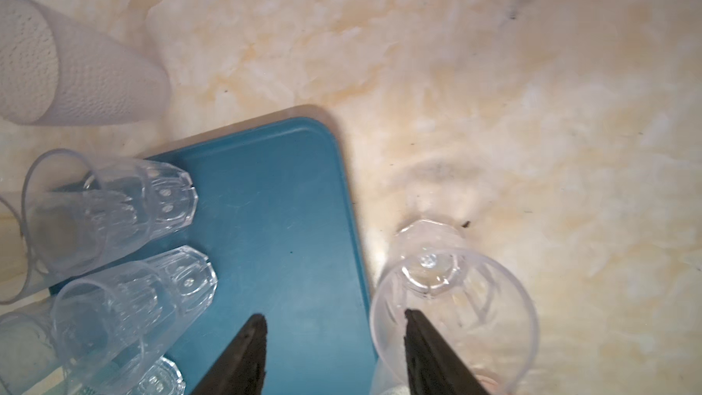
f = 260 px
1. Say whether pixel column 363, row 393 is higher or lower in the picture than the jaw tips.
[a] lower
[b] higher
a
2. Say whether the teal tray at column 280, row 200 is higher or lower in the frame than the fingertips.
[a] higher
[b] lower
a
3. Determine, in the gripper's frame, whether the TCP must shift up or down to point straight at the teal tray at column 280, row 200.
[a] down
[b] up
a
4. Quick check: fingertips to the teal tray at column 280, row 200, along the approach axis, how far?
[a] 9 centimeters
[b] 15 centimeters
b
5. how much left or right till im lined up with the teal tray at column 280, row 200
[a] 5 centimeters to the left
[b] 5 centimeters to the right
a
